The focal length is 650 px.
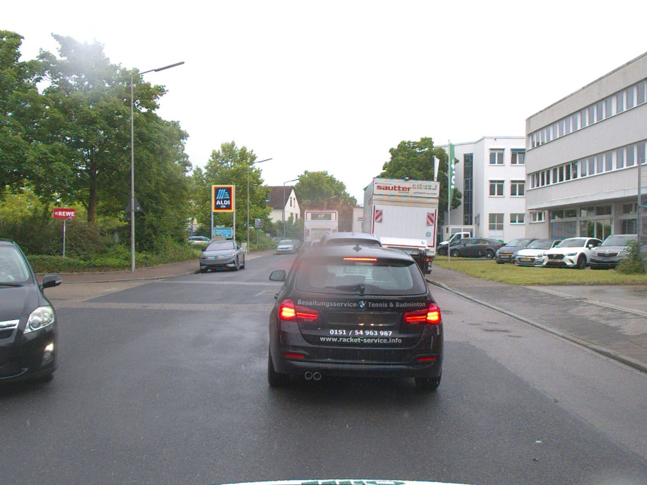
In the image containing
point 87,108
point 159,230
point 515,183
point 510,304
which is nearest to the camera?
point 510,304

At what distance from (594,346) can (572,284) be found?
36.7ft

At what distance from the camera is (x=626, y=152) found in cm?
4582

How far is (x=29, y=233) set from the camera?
28.2m

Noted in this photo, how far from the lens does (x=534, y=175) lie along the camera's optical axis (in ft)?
203

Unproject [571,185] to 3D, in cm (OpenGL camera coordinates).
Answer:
(1988, 437, -5244)

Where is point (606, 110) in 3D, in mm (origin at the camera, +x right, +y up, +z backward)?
(20374, 9108, -47163)

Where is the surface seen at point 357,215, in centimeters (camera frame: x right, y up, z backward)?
(257, 198, -4946)

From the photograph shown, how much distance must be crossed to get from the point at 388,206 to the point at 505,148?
184ft

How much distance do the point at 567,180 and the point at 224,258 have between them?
3309cm

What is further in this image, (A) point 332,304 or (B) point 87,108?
(B) point 87,108

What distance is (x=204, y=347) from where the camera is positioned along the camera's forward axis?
910 centimetres

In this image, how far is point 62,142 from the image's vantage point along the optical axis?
29119mm

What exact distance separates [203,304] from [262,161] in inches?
1942

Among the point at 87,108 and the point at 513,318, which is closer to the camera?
the point at 513,318

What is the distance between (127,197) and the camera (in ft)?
115

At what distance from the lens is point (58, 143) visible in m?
27.0

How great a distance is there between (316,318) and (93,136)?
80.4ft

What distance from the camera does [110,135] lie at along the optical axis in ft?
93.9

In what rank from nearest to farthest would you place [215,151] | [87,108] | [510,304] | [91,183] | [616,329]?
1. [616,329]
2. [510,304]
3. [87,108]
4. [91,183]
5. [215,151]

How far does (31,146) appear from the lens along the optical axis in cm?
2606

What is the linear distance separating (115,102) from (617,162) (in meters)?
33.9

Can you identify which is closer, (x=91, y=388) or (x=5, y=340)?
(x=5, y=340)
